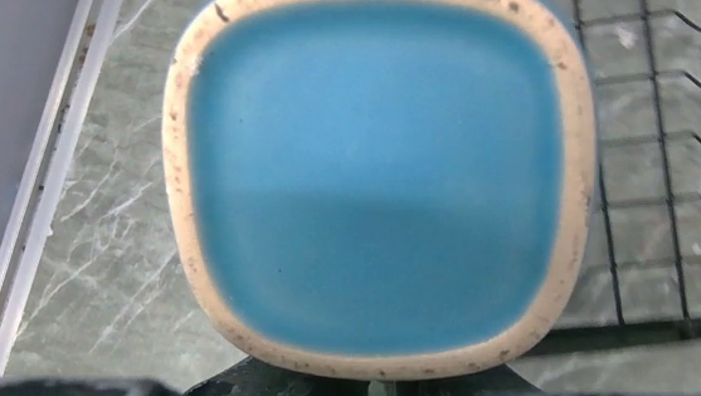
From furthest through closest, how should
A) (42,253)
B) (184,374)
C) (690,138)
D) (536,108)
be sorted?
1. (42,253)
2. (184,374)
3. (690,138)
4. (536,108)

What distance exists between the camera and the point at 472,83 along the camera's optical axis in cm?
6.3

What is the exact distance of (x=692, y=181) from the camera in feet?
1.000

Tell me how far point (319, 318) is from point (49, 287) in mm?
377

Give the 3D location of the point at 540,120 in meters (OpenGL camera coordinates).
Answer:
(0.023, 0.009, -0.064)

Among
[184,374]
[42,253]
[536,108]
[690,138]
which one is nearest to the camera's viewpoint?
[536,108]

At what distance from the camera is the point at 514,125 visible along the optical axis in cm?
6.4

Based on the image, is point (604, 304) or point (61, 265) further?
point (61, 265)

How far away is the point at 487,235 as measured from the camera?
67 millimetres

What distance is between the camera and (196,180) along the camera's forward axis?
7.1 cm

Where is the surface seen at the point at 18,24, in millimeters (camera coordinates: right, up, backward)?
(-225, 118, -403)

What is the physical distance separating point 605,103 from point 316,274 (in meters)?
0.304

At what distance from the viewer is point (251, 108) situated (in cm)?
6.7

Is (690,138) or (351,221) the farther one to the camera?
(690,138)

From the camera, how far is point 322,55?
2.55 inches

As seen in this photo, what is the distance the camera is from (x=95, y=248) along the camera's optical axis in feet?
1.264

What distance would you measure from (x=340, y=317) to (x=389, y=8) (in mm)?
39

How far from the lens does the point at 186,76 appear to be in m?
0.068

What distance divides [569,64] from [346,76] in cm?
2.6

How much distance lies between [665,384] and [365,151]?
32.2cm

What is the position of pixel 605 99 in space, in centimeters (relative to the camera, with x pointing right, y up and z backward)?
(15.7, 6.0, -32.0)

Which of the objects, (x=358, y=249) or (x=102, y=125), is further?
(x=102, y=125)
